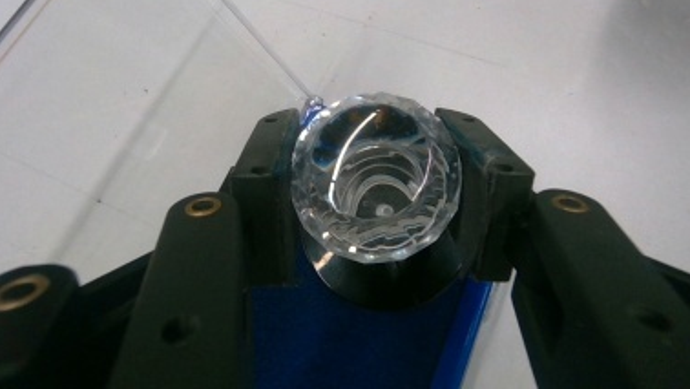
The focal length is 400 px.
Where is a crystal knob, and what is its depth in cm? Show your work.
Pixel: (375, 183)
Opposite edges: (375, 95), (375, 262)
Apparent span = 262 - 95 = 167 px
Real span ≈ 4.2 cm
Depth = focal length × real span / apparent span = 400 × 4.2 / 167 = 10.1 cm
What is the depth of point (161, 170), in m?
0.167
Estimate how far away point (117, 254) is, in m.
0.157
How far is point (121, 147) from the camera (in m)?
0.173
